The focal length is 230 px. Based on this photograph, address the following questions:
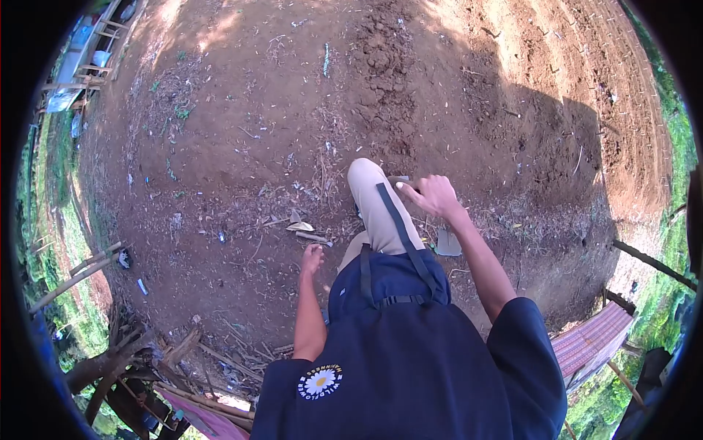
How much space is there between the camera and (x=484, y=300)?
1.228 ft

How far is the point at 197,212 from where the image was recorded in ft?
4.791

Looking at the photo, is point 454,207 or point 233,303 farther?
point 233,303

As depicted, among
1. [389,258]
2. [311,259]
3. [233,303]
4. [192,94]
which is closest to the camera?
[389,258]

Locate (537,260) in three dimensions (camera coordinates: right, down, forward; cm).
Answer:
(145.8, 32.3, 140.7)

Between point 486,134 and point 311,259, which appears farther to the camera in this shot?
point 486,134

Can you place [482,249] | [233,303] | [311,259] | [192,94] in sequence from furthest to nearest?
[233,303] > [192,94] > [311,259] > [482,249]

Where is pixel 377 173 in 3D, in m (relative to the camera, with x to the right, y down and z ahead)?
(0.048, -0.137, 0.632)

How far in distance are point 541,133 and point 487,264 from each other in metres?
1.423

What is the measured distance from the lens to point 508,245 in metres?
1.398

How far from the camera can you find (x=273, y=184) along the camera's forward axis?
136.9cm

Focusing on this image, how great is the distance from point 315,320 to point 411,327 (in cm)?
24.8

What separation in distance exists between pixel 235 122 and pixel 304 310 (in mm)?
1262

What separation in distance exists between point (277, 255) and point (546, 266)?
86.01 inches

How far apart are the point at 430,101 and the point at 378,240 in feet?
3.108

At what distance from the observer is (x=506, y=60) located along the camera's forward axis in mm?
1019

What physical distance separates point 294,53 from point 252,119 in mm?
505

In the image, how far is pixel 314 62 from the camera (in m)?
1.126

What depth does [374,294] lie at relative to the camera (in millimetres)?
453

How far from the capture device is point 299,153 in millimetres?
1295

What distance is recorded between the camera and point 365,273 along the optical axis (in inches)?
20.31

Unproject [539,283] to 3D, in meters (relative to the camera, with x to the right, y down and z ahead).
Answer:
(1.561, 0.541, 1.443)

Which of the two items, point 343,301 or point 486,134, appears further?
point 486,134
